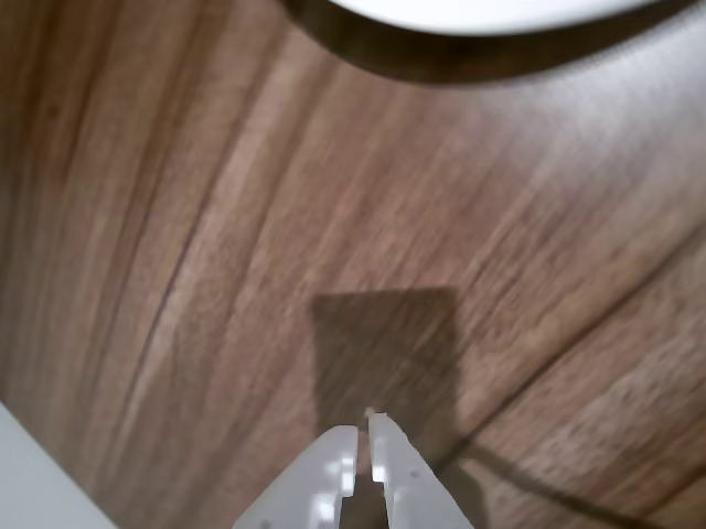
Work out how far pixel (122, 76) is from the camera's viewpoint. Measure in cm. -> It's 18.2 cm away.
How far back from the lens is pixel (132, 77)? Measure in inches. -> Close to 7.1 in.
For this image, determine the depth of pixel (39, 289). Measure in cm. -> About 23.8 cm from the camera.
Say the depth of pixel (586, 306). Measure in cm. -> The depth is 11.8 cm.
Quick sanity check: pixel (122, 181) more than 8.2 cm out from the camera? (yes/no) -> yes
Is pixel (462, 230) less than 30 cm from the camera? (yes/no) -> yes
